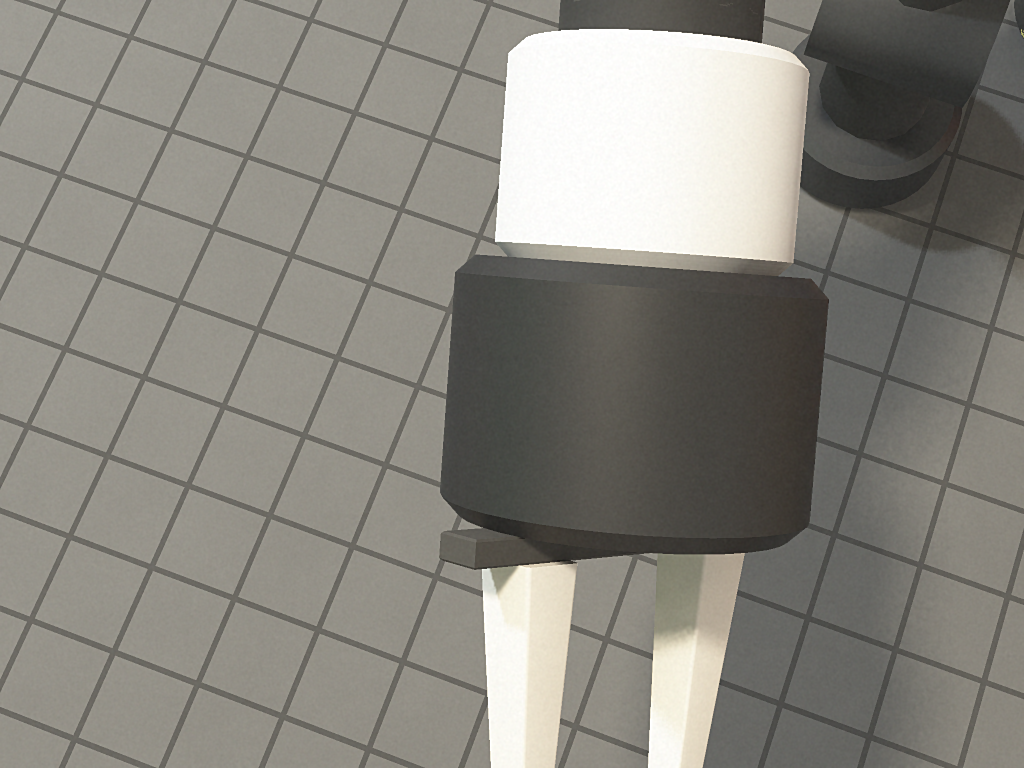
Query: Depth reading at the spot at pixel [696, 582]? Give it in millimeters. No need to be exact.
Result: 364
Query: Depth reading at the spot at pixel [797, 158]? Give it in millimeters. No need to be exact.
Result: 336
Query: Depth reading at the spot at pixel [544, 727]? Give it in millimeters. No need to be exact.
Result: 337
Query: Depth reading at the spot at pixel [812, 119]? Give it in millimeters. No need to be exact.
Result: 651
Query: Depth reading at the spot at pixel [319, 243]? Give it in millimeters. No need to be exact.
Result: 671
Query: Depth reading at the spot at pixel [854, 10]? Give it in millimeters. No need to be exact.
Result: 572
